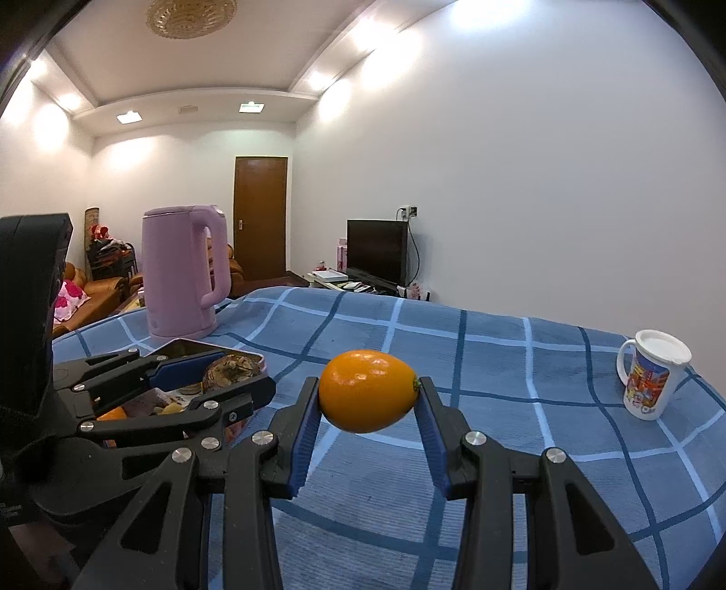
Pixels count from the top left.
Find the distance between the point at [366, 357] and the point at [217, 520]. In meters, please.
0.167 m

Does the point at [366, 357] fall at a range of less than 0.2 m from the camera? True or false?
true

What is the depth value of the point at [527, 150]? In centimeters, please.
105.6 cm

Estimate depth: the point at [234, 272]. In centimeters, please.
332.0 cm

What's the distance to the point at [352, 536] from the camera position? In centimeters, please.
14.0 cm

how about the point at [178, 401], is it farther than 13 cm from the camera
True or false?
true

